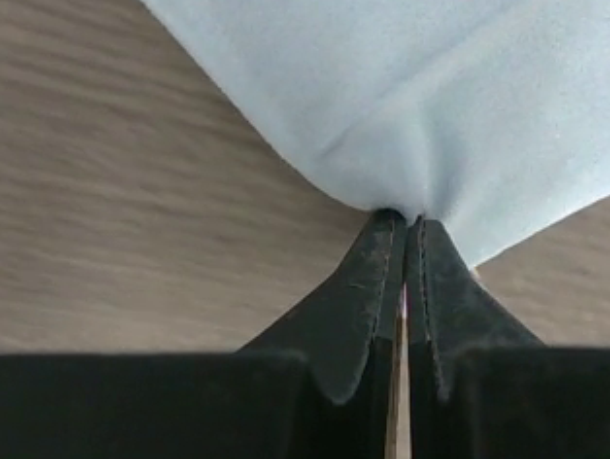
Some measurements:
The distance from the camera to the spot at (234, 282) is 15.7 centimetres.
The camera depth at the spot at (535, 135) is 14.4 centimetres.
The z-distance from the camera to the spot at (593, 185) is 15.1 centimetres.
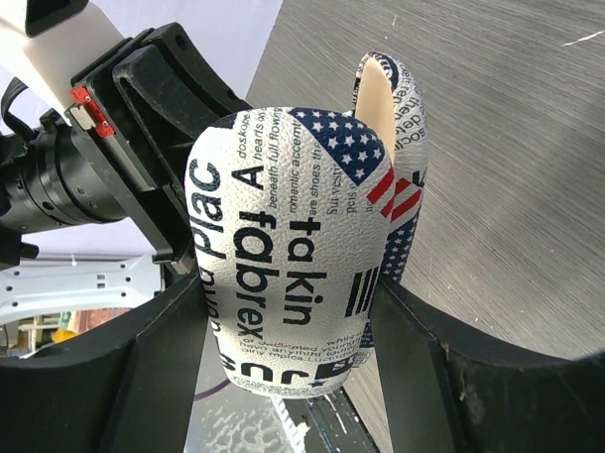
The distance from the camera to the spot at (602, 239) is 25.1 centimetres.
The camera depth at the spot at (292, 411) is 48.7 centimetres.
The z-distance from the camera to the spot at (558, 212) is 27.3 centimetres.
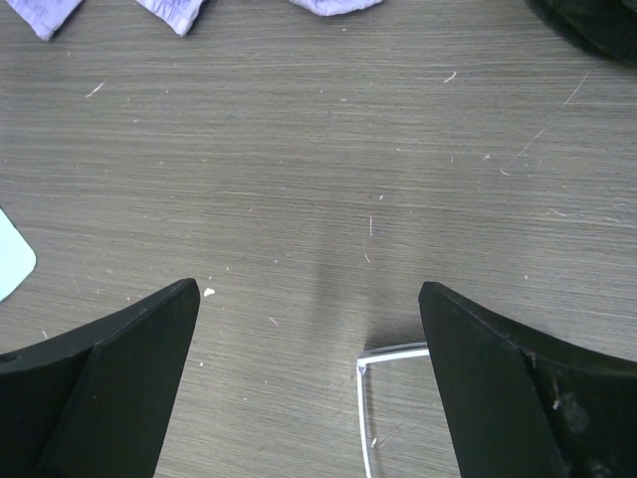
The distance from the camera to the spot at (409, 34) is 32.5 centimetres.
The camera depth at the spot at (369, 204) is 32.1 centimetres.
The z-distance from the camera to the spot at (464, 310) is 10.9 centimetres.
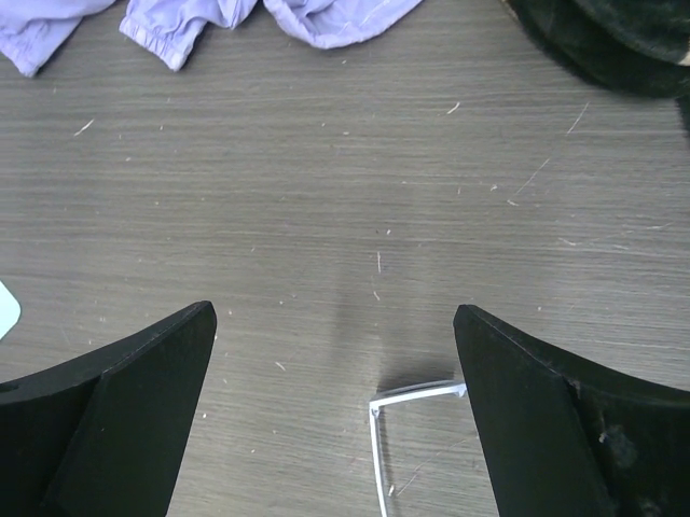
The distance from the camera to the spot at (349, 252) is 33.8 centimetres.
The camera depth at the spot at (475, 102) is 33.3 centimetres.
The z-distance from the camera to the spot at (60, 41) is 40.6 centimetres.
